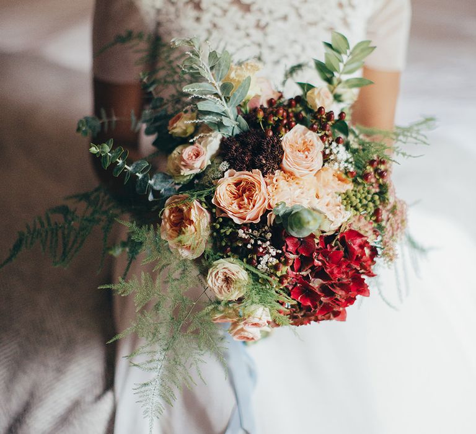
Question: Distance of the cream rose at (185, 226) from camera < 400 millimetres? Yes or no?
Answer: No.

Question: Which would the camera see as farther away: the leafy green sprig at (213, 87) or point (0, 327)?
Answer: Point (0, 327).

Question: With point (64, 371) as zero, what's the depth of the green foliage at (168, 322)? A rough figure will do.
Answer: -218 millimetres.

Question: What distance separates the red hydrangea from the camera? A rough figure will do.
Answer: 727 millimetres.

